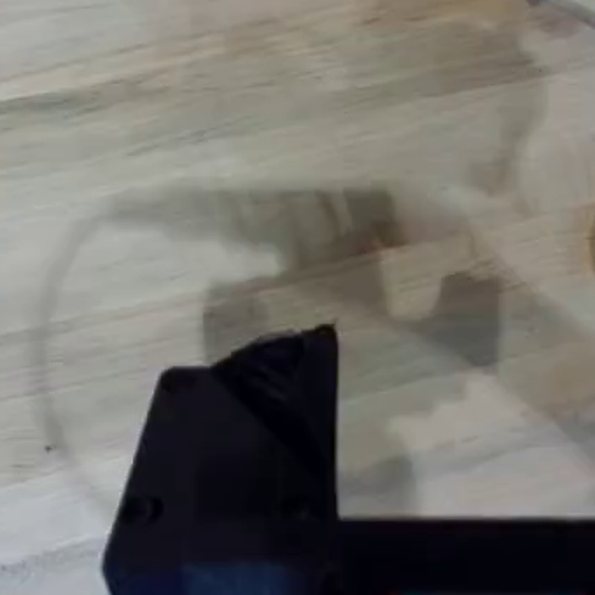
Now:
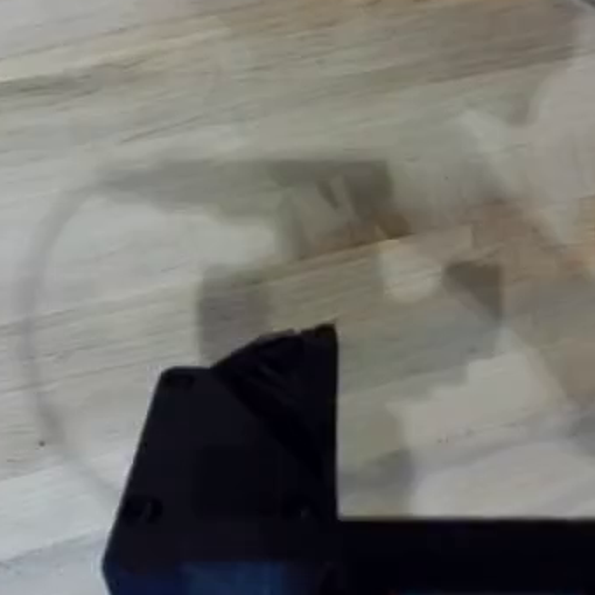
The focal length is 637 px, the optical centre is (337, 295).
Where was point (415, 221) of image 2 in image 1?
[412, 231]
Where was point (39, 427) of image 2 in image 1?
[46, 433]
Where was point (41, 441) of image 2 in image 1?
[48, 447]
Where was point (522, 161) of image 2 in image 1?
[516, 172]
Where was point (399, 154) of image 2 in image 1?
[397, 166]
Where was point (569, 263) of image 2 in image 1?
[564, 271]
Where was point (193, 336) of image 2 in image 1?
[196, 343]
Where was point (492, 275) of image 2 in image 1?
[488, 282]
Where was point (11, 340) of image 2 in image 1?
[20, 347]
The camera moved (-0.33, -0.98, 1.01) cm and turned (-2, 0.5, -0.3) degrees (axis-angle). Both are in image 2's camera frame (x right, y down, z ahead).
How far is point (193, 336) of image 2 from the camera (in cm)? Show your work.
Match in image 1: (196, 343)
Lens distortion: small
Without the rotation = (196, 343) rotated by (2, -0.5, 0.3) degrees = (190, 320)
Parallax in y = 320 − 336 = -16 px
Pixels from centre = 320 − 295 = 25 px
Depth = (focal length × move down − pixels from centre × move ahead) ÷ parallax = (637 × (-0.98) − 25 × 1.01) ÷ (-16) = (-624.26 − 25.25) ÷ (-16) = -649.51 ÷ (-16) = 40.6 cm
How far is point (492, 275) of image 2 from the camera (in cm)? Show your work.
Match in image 1: (488, 282)
Lens distortion: small
Without the rotation = (488, 282) rotated by (2, -0.5, 0.3) degrees = (482, 261)
Parallax in y = 261 − 275 = -14 px
Pixels from centre = 261 − 295 = -34 px
Depth = (focal length × move down − pixels from centre × move ahead) ÷ parallax = (637 × (-0.98) − (-34) × 1.01) ÷ (-14) = (-624.26 − (-34.34)) ÷ (-14) = -589.92 ÷ (-14) = 42.1 cm
